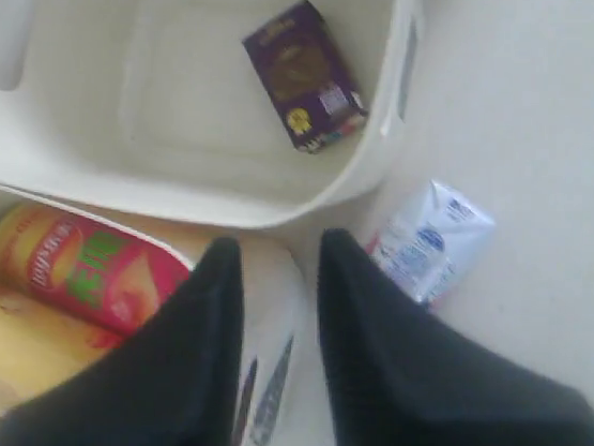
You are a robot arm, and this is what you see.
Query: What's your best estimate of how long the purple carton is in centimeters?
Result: 8.7
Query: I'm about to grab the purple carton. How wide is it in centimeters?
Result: 5.1
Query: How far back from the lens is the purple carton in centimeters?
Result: 32.4
